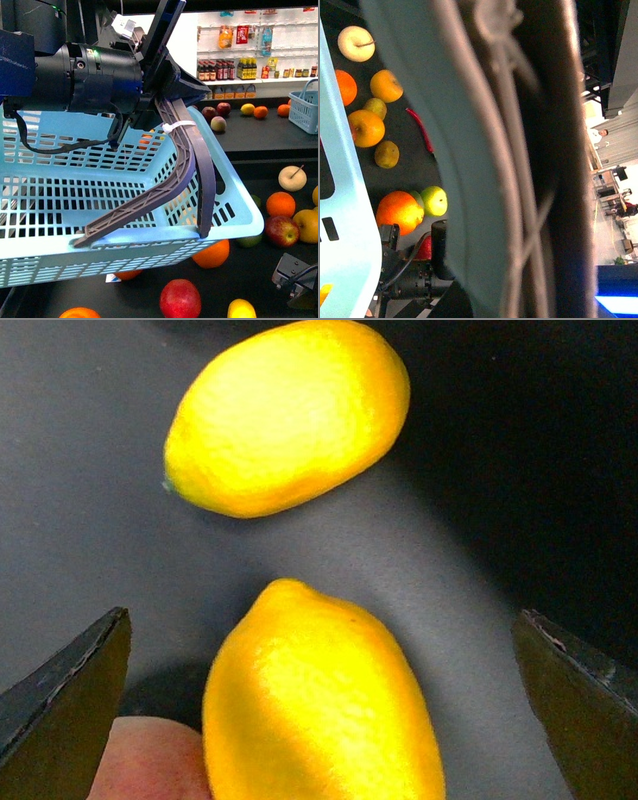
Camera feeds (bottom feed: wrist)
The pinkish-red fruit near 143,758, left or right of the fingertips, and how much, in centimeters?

4.4 centimeters left

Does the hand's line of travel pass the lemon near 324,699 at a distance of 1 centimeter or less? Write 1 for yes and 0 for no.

0

